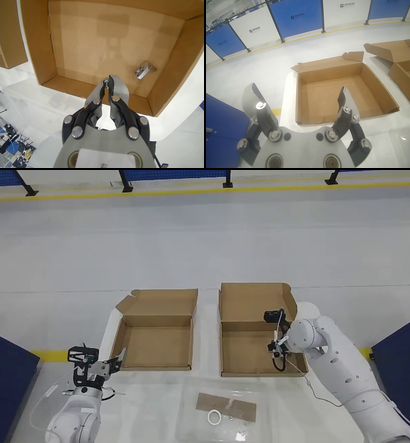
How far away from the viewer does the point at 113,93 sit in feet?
0.335

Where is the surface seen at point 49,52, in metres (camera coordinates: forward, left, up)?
(0.205, 0.154, 0.077)

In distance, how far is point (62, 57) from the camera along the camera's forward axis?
220mm

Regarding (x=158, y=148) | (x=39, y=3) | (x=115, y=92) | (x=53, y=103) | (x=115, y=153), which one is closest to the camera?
(x=115, y=153)

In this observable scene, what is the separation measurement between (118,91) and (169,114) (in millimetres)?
268

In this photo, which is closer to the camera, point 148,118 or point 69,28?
point 69,28

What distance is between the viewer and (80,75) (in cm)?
23.6

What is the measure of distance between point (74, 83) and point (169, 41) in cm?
25.8

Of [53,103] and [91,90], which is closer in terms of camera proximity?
[91,90]

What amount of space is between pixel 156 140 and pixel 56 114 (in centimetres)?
48.9

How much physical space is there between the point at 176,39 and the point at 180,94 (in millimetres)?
151

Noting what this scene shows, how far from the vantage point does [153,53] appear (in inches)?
6.82

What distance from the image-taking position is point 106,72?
216 millimetres

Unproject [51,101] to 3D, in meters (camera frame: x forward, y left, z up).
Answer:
(0.338, 0.244, -0.100)

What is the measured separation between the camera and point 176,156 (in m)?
1.461

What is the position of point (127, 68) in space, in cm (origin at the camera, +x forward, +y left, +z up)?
(20.0, -6.2, 3.0)

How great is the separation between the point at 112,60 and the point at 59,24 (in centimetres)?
16.2

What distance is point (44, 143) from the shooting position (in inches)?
14.63

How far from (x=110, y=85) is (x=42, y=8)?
0.230 metres

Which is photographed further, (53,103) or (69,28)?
(53,103)

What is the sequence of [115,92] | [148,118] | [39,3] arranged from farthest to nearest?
[148,118], [39,3], [115,92]

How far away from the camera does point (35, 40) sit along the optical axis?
0.525 feet

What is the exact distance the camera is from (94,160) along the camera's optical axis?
1.67 inches
